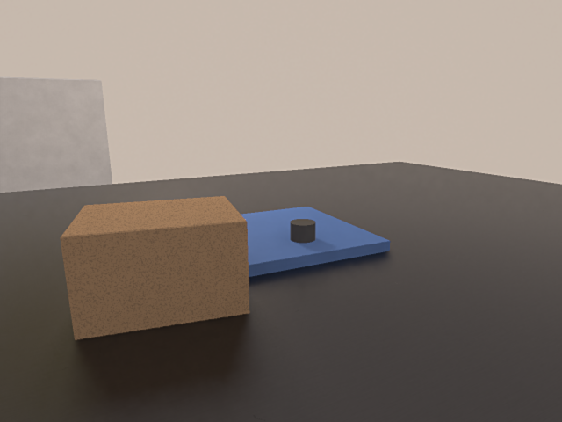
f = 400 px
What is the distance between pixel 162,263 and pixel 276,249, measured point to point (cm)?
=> 16.4 cm
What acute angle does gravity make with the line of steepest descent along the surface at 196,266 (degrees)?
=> 0 degrees
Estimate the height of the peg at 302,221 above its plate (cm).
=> 2.1 cm
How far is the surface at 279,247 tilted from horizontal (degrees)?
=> 0 degrees
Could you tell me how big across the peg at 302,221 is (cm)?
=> 3.0 cm
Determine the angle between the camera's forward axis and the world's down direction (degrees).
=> 76 degrees
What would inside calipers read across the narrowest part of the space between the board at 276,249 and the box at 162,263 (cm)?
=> 0.5 cm
